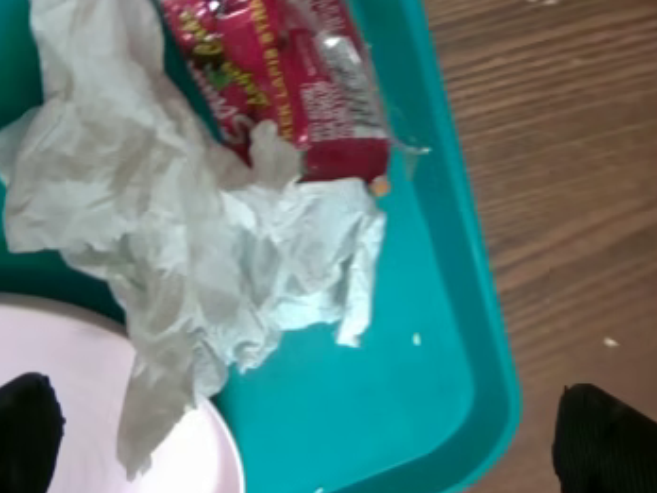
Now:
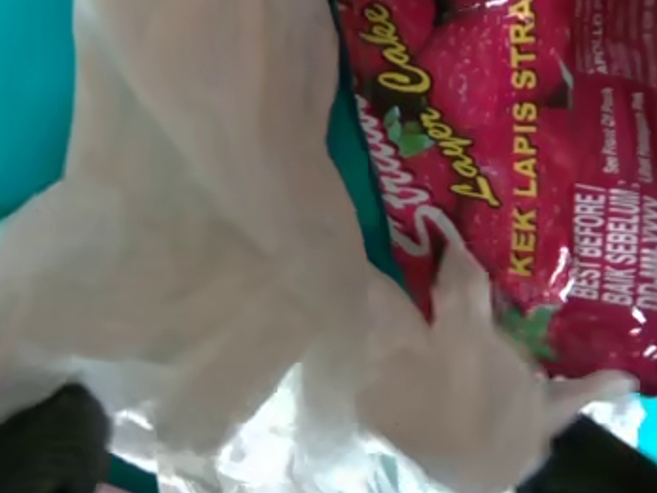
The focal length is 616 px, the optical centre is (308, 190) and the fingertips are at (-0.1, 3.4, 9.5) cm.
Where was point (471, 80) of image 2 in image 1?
[241, 42]
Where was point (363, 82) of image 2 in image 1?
[188, 52]
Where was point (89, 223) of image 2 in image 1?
[63, 120]
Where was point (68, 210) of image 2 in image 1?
[50, 115]
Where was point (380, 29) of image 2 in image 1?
[189, 22]
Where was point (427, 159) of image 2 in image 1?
[231, 88]
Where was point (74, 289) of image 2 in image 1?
[62, 151]
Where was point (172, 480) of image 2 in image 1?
[116, 276]
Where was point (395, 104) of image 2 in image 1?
[208, 62]
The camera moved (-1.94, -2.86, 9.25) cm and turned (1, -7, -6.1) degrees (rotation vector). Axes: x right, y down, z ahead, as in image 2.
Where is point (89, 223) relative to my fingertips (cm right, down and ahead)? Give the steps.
Match in image 1: (63, 120)
Lens distortion: small
With the camera's turn undone = (63, 120) rotated by (-1, 7, 6.1) degrees = (155, 113)
Disparity in y = 113 − 223 = -110 px
Pixels from centre = 113 − 190 = -77 px
Depth = (focal length × move down − pixels from centre × move ahead) ÷ disparity = (616 × (-2.86) − (-77) × 9.25) ÷ (-110) = (-1761.76 − (-712.25)) ÷ (-110) = -1049.51 ÷ (-110) = 9.5 cm
Right of the camera = (x − centre x) × depth ÷ focal length = (89 − 308) × 9.5 ÷ 616 = -3.4 cm
Down from the camera = (y − centre y) × depth ÷ focal length = (223 − 190) × 9.5 ÷ 616 = 0.5 cm
From the fingertips = (right, down, depth) − fingertips = (-3.4, 0.5, 9.5) − (-0.1, 3.4, 9.5) = (-3.3, -2.9, 0.0) cm
Would closing now pinch that exact spot? no
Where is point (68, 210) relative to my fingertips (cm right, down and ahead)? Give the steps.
Match in image 1: (50, 115)
Lens distortion: small
With the camera's turn undone = (50, 115) rotated by (-1, 7, 6.1) degrees = (143, 107)
Disparity in y = 107 − 210 = -103 px
Pixels from centre = 107 − 190 = -83 px
Depth = (focal length × move down − pixels from centre × move ahead) ÷ disparity = (616 × (-2.86) − (-83) × 9.25) ÷ (-103) = (-1761.76 − (-767.75)) ÷ (-103) = -994.01 ÷ (-103) = 9.7 cm
Right of the camera = (x − centre x) × depth ÷ focal length = (68 − 308) × 9.7 ÷ 616 = -3.8 cm
Down from the camera = (y − centre y) × depth ÷ focal length = (210 − 190) × 9.7 ÷ 616 = 0.3 cm
From the fingertips = (right, down, depth) − fingertips = (-3.8, 0.3, 9.7) − (-0.1, 3.4, 9.5) = (-3.7, -3.1, 0.2) cm
Would closing now pinch that exact spot? no
